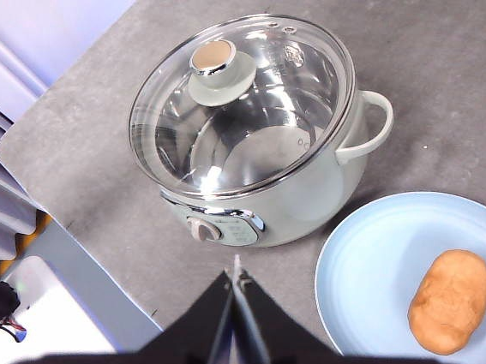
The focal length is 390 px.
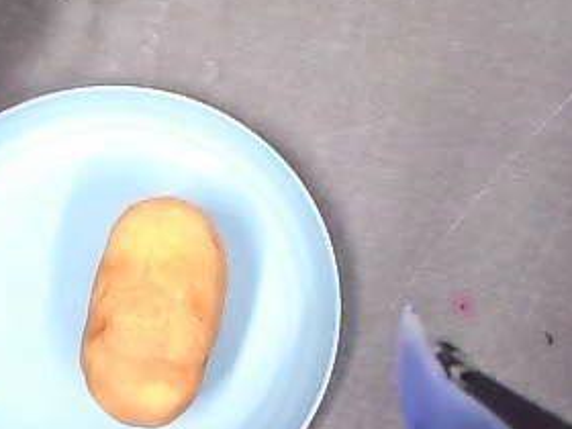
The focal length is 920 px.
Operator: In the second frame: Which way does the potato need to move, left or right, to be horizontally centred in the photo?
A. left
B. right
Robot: B. right
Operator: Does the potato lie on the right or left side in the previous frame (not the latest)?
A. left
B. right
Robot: B. right
